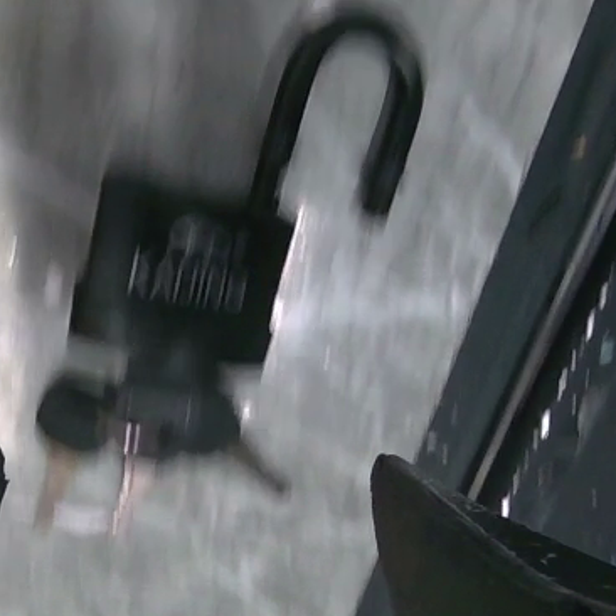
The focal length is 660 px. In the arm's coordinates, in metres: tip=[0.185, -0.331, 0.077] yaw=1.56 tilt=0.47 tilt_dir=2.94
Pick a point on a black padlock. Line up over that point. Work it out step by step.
Black padlock: at (185, 261)
Going straight down, the gripper lands at: (177, 385)
Error right in the picture ≈ 0.003 m
Error up in the picture ≈ 0.037 m
Picture right, in the arm's axes = (cos(yaw), sin(yaw)) = (cos(1.56), sin(1.56)) = (0.011, 1.000)
Picture up, in the arm's axes = (-sin(yaw), cos(yaw)) = (-1.000, 0.011)
Move = error right × picture right + error up × picture up = 0.003 × (0.011, 1.000) + 0.037 × (-1.000, 0.011) = (-0.037, 0.003) m
New position = tip + move = (0.185, -0.331) + (-0.037, 0.003) = (0.148, -0.328) m
Length of the move = √((-0.037)² + 0.003²) = 0.037 m
Already lined up (within 0.02 m)? 0.037 ≥ 0.02, so no
